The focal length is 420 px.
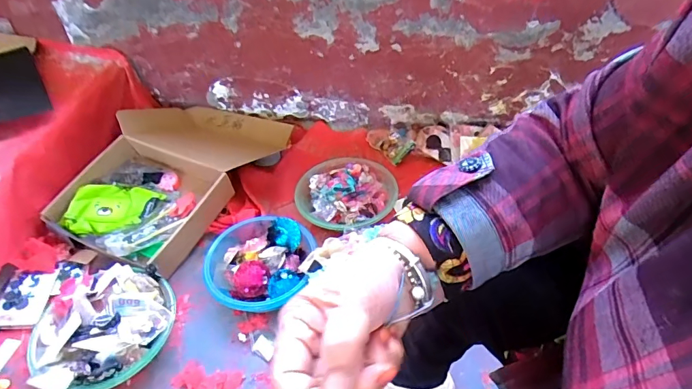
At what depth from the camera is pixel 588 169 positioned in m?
0.305

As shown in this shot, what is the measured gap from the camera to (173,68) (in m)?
1.278

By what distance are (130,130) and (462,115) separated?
0.890 meters

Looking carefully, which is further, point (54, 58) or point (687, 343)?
point (54, 58)

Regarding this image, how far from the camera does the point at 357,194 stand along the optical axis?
3.194 feet

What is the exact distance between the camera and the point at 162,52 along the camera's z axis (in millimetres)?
1230

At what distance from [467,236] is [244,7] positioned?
1061 millimetres

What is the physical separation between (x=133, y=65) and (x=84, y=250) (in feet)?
2.011

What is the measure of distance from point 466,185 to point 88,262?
936mm

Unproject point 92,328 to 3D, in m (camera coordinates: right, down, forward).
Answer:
(-0.429, 0.227, 0.713)

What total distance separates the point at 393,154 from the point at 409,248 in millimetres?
918

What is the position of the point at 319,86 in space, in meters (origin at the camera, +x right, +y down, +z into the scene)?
(-0.075, -0.312, 1.209)

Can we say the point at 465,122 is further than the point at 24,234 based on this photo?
Yes

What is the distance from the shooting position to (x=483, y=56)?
1.066 meters

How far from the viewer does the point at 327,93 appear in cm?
122.3

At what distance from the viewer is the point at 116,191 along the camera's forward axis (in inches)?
40.58

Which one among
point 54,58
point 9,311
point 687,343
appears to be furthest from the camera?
point 54,58

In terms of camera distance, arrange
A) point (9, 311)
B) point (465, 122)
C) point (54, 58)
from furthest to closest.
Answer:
point (54, 58) > point (465, 122) > point (9, 311)

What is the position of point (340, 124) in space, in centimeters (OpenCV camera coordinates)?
(-1.7, -21.7, 129.0)

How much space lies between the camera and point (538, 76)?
3.538 ft

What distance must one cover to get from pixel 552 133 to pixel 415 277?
0.527 feet

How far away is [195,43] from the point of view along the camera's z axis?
118.7 centimetres

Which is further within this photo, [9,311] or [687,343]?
[9,311]
